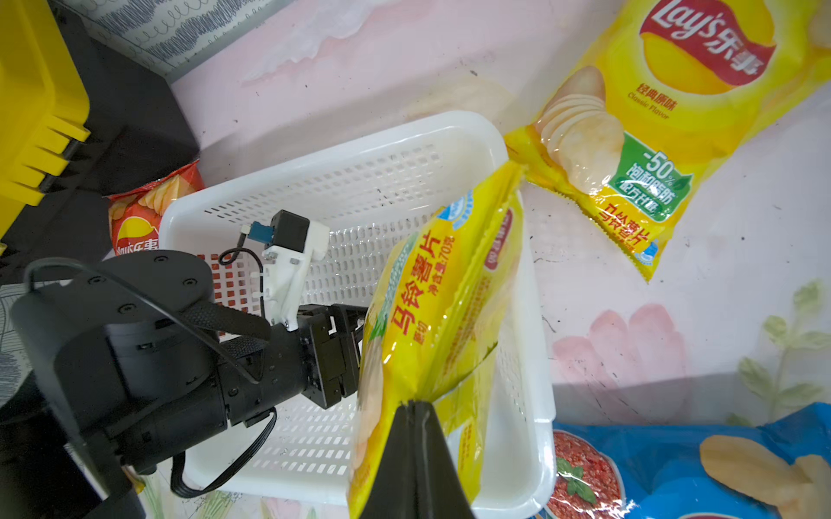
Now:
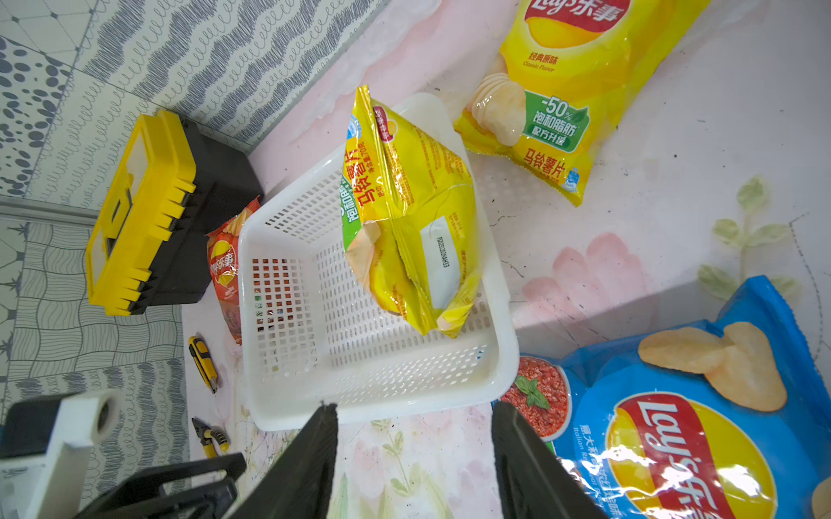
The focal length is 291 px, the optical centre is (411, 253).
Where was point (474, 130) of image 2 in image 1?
[538, 157]
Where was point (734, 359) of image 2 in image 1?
[809, 497]
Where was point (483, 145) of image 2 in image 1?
[543, 176]
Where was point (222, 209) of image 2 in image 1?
[133, 164]
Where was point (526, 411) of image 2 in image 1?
[563, 498]
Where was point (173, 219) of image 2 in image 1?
[46, 176]
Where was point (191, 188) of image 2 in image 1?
[81, 134]
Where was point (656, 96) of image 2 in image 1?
[737, 166]
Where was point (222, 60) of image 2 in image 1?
out of view
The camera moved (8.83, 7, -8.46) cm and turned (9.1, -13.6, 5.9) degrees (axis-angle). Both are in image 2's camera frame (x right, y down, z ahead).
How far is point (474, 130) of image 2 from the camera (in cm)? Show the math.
In image 1: (538, 157)
Lens distortion: small
Corrected for the turn = (538, 157) rotated by (-9.1, 13.6, -5.9) degrees = (613, 179)
Parallax in x = 613 − 474 = 139 px
Pixels from centre = 613 − 411 = 202 px
Depth = (focal length × move right − pixels from centre × move ahead) ÷ parallax = (291 × 8.83 − 202 × (-8.46)) ÷ 139 = (2569.53 − (-1708.92)) ÷ 139 = 4278.45 ÷ 139 = 30.8 cm
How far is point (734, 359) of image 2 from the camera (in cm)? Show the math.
In image 1: (809, 497)
Lens distortion: small, but non-square pixels can throw off triangulation
Estimated depth ≈ 17.5 cm
